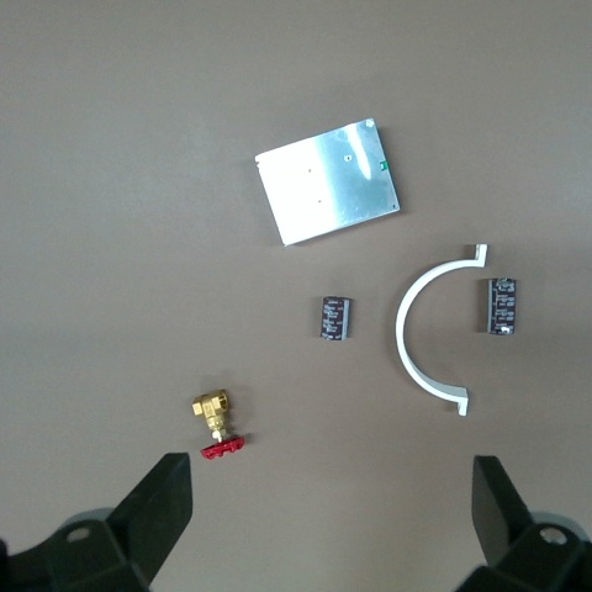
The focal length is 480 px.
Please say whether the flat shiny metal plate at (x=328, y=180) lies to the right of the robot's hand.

No

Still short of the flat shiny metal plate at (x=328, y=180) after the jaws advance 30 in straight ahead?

No

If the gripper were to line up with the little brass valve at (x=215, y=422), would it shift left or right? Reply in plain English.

Left, I think.

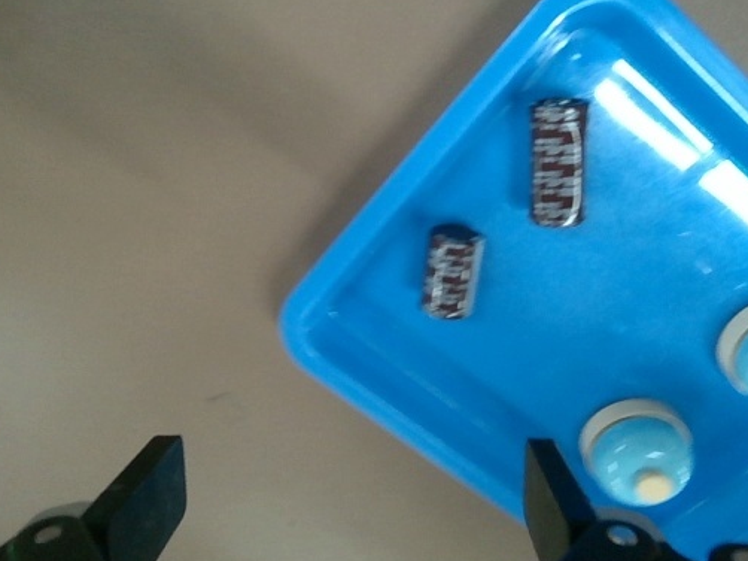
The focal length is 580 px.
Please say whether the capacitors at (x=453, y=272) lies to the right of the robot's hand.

Yes

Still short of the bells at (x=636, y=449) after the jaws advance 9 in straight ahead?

No

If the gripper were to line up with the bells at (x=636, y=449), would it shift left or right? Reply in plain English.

Right, I think.

